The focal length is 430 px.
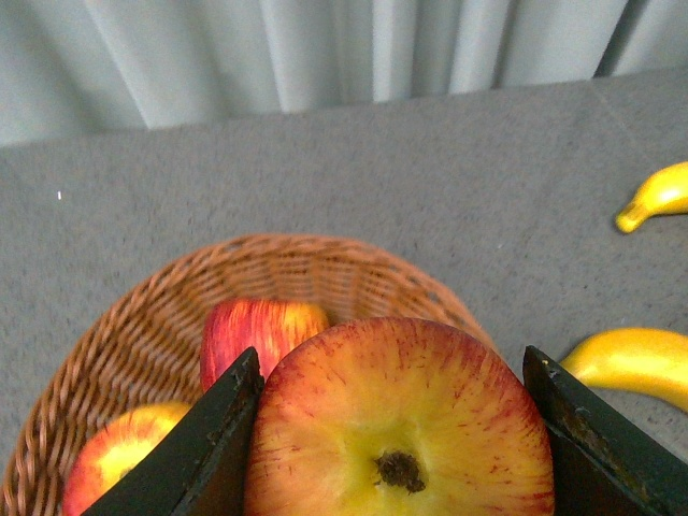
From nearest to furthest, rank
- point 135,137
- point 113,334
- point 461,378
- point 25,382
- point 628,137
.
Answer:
1. point 461,378
2. point 113,334
3. point 25,382
4. point 628,137
5. point 135,137

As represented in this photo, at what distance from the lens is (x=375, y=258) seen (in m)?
0.245

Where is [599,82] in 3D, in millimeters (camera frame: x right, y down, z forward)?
(273, -195, 454)

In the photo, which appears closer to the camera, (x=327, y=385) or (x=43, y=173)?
(x=327, y=385)

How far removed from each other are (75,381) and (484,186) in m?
0.327

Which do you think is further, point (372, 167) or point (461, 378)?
point (372, 167)

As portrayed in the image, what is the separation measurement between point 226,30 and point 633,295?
416 mm

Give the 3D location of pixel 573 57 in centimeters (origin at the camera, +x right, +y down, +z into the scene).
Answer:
(23.7, -21.3, 43.8)

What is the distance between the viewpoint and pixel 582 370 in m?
0.256

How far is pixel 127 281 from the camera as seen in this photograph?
0.330 meters

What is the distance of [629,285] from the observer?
30.8 cm

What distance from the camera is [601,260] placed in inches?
12.65

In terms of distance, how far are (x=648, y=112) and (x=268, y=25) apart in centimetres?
37.6

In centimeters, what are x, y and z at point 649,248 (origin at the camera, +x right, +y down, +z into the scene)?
(23.4, -1.2, 32.5)

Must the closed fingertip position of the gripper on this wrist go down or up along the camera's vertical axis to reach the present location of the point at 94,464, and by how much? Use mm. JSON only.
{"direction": "down", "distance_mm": 66}

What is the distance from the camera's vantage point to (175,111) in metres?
0.433

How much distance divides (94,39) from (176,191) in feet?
0.541

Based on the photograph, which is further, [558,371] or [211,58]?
[211,58]

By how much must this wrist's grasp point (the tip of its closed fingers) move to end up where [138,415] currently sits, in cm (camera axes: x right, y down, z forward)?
(-10.4, 4.9, 9.6)

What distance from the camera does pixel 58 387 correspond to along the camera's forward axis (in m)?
0.214

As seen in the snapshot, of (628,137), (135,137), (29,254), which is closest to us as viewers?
(29,254)

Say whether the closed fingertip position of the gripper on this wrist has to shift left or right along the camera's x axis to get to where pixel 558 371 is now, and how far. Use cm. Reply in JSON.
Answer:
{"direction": "right", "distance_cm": 3.5}

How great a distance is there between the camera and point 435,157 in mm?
397

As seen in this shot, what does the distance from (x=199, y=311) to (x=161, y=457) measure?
0.206 m

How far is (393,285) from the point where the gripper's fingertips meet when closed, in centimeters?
14.2

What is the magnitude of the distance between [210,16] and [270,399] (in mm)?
420

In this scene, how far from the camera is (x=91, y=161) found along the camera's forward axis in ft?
1.368
